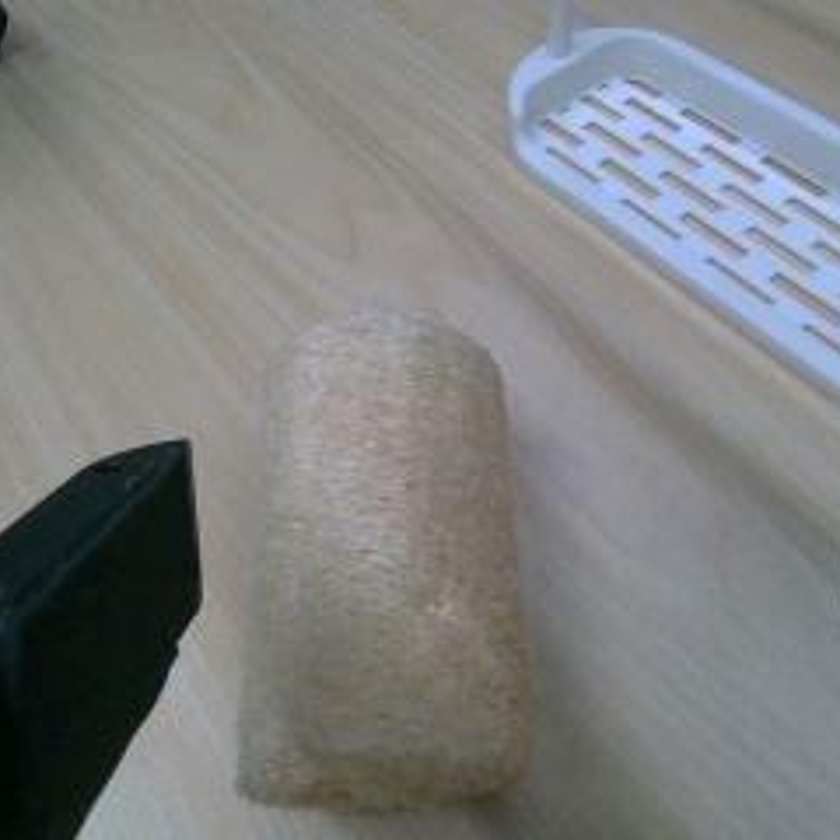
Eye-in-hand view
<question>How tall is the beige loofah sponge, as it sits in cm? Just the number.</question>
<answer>4.9</answer>
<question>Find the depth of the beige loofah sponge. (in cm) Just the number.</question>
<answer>11.0</answer>
